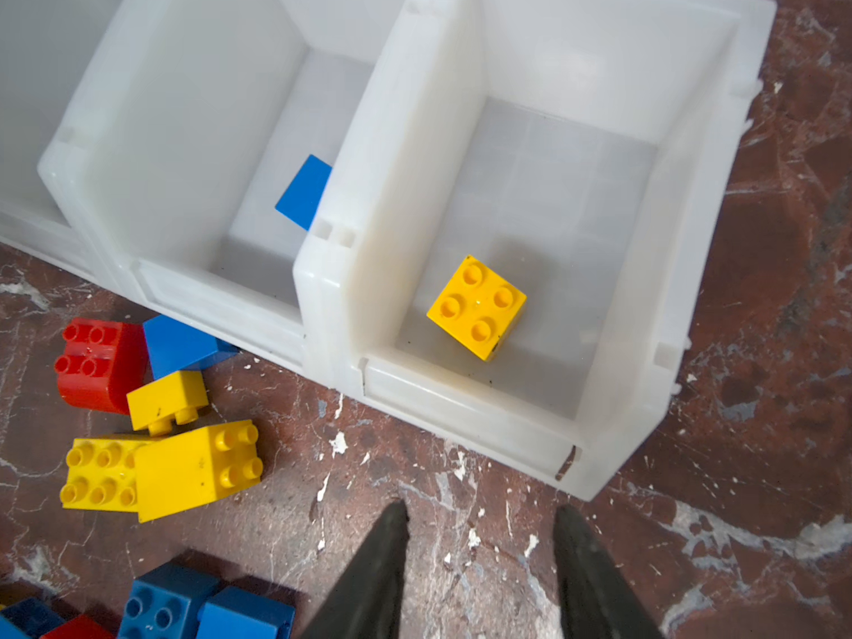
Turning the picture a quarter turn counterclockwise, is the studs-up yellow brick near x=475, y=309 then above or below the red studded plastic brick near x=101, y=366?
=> above
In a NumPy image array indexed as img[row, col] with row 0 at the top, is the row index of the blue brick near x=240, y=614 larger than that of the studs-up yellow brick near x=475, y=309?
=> yes
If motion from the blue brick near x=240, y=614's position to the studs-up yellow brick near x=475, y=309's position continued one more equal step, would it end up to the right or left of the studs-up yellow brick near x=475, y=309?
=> right
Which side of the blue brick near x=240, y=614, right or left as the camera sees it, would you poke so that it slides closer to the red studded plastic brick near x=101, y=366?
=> right
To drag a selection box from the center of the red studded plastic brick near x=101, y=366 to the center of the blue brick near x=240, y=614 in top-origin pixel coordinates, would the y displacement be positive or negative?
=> positive
